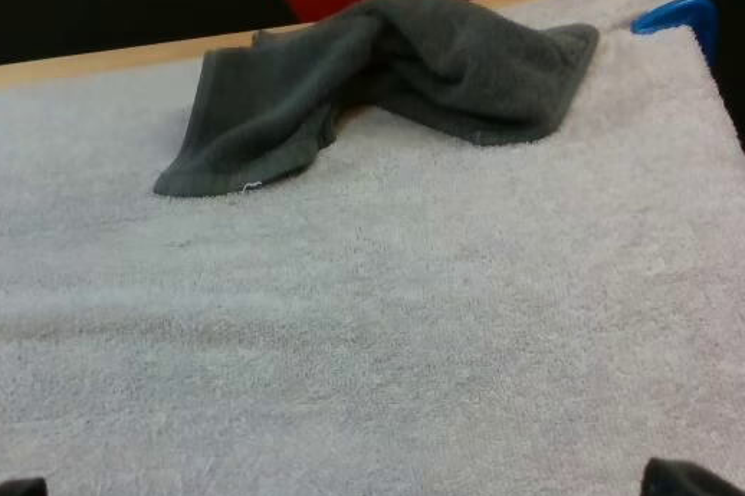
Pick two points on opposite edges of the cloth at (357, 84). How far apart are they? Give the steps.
Actual size: about 26.3 cm
Endpoints: (192, 113), (595, 43)
Size in pixels = sqrt((595 - 192)^2 + (113 - 43)^2) = 409 px
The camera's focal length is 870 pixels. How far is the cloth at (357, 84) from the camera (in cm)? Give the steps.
Distance from the camera = focal length * actual size / size in pixels = 870 * 26.3 / 409 = 55.9 cm
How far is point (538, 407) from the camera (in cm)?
39.2
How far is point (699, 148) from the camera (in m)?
0.49
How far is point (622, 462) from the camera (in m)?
0.36
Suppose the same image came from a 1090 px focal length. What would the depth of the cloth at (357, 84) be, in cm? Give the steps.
Distance from the camera = focal length * actual size / size in pixels = 1090 * 26.3 / 409 = 70.1 cm
